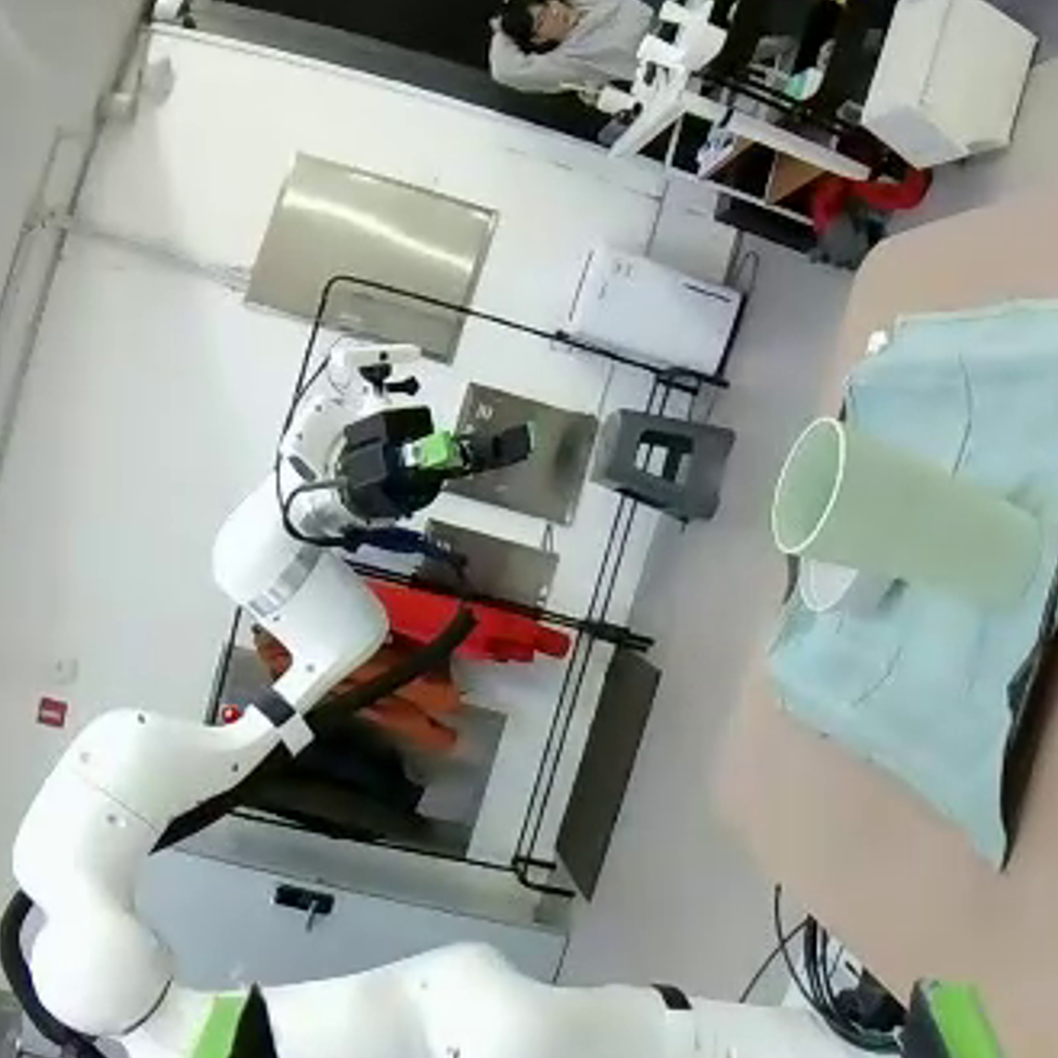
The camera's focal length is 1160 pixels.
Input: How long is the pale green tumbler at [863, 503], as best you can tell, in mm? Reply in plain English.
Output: In the real world, the longest dimension of the pale green tumbler at [863, 503] is about 175 millimeters.
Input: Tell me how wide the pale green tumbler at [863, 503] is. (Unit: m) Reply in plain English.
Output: Edge to edge, the pale green tumbler at [863, 503] spans 0.072 meters.
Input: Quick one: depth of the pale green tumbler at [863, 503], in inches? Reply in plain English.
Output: The distance from the camera to the pale green tumbler at [863, 503] is 25.8 inches.
